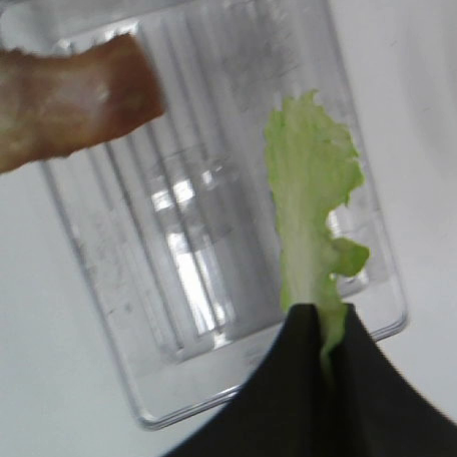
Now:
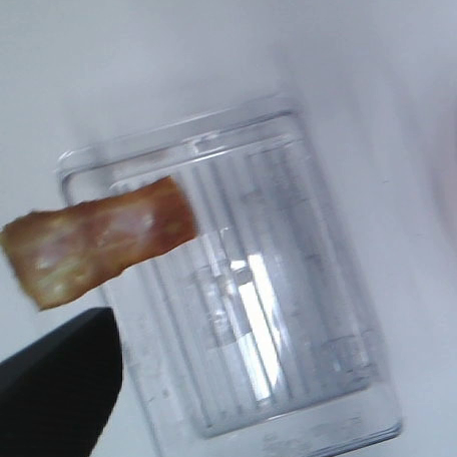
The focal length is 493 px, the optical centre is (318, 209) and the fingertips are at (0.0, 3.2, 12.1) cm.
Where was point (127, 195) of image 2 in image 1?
[75, 58]
